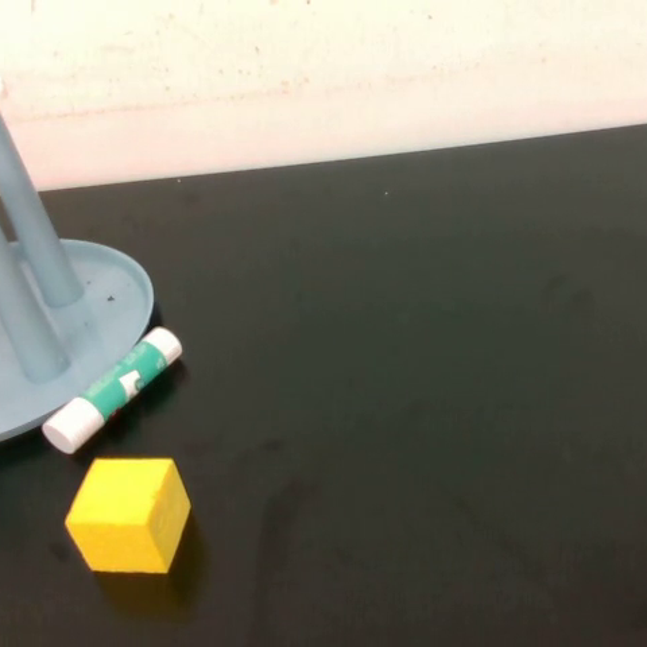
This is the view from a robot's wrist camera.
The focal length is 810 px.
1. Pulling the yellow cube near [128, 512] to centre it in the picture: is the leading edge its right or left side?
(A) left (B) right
B
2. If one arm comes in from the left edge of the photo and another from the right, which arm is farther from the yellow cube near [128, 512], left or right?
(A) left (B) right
B
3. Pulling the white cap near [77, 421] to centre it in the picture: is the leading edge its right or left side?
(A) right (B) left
A
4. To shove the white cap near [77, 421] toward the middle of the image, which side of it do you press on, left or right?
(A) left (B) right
A
